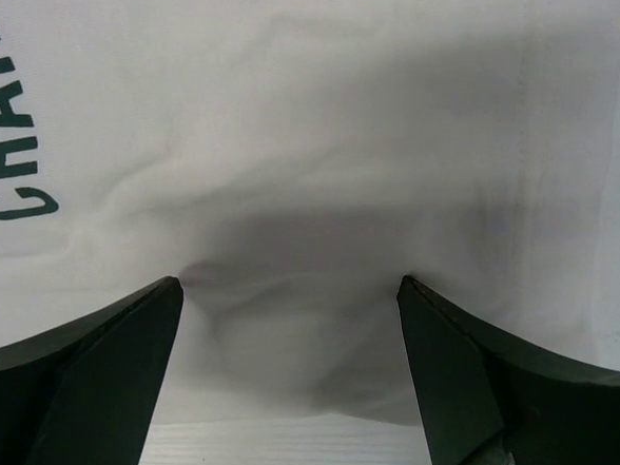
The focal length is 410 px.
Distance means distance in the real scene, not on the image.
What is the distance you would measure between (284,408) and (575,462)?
139 millimetres

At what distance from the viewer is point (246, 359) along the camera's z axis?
16.9 cm

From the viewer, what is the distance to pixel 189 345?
6.67 inches

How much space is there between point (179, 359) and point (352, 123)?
121mm

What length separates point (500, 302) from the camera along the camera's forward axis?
5.77 inches

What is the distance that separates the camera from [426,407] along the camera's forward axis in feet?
0.384

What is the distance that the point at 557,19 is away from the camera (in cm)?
11.1

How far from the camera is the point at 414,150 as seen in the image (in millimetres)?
129

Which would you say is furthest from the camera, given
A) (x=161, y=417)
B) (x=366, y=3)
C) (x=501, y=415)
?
(x=161, y=417)

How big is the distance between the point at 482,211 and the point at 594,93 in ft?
0.147

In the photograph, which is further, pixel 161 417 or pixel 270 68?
pixel 161 417

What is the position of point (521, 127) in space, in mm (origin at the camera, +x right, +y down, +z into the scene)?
(63, -32, 122)

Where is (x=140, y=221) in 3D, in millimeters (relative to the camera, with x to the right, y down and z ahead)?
(-63, -4, 149)

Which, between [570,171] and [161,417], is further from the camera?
[161,417]

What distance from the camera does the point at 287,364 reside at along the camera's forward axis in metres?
0.168

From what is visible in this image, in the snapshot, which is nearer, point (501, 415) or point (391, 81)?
point (501, 415)

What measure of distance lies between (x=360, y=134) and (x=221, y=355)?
4.19 inches

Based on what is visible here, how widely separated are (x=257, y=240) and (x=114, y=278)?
0.062m

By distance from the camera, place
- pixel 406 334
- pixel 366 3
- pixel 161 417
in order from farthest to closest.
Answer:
pixel 161 417 > pixel 406 334 > pixel 366 3

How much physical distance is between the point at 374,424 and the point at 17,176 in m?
0.174

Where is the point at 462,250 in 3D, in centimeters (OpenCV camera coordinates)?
(5.2, 0.6, 14.0)

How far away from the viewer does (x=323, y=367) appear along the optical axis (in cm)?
16.7

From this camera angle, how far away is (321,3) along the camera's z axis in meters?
0.115
